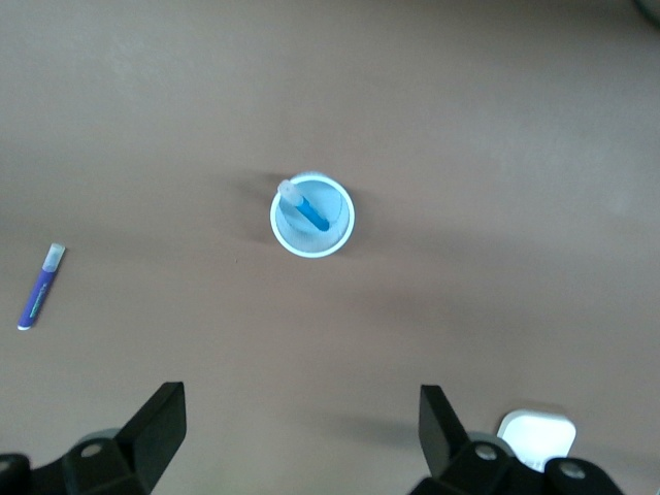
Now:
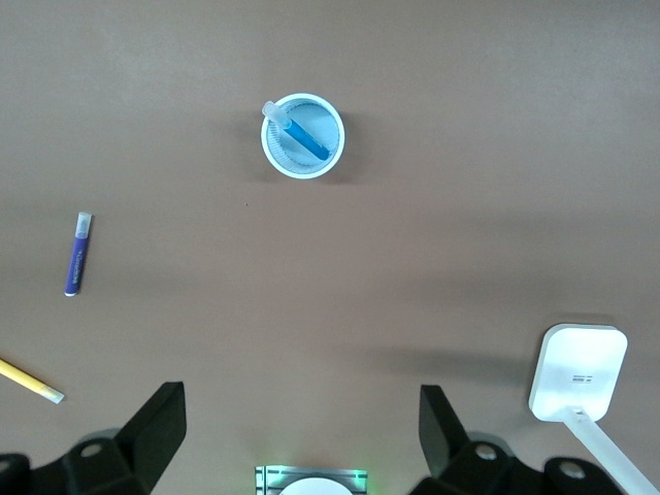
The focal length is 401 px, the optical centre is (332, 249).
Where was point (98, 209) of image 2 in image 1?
[73, 244]
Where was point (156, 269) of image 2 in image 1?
[127, 313]
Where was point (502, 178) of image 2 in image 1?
[487, 271]
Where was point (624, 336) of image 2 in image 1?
[573, 426]
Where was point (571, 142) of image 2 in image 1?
[553, 247]
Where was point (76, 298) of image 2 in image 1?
[30, 333]
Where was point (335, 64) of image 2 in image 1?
[349, 141]
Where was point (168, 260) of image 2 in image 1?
[143, 305]
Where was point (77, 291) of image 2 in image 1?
[32, 325]
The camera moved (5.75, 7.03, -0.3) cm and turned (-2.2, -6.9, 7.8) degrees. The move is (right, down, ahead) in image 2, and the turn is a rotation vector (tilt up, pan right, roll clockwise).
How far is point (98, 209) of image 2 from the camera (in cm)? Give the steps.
Same point in image 1: (73, 244)
Lens distortion: small
Corrected for the turn = (73, 244) rotated by (2.2, 6.9, -7.8) degrees = (137, 259)
Parallax in y = 259 - 209 = 50 px
Pixels from centre = 259 - 249 = 10 px
Depth = (focal length · move down - pixels from centre · move ahead) / parallax = (401 · 7.03 - 10 · (-0.3)) / 50 = (2819.03 - (-3)) / 50 = 2822.03 / 50 = 56.4 cm
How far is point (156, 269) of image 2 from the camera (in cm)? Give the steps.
Same point in image 1: (127, 313)
Lens distortion: small
Corrected for the turn = (127, 313) rotated by (2.2, 6.9, -7.8) degrees = (194, 317)
Parallax in y = 317 - 269 = 48 px
Pixels from centre = 317 - 249 = 68 px
Depth = (focal length · move down - pixels from centre · move ahead) / parallax = (401 · 7.03 - 68 · (-0.3)) / 48 = (2819.03 - (-20.4)) / 48 = 2839.43 / 48 = 59.2 cm
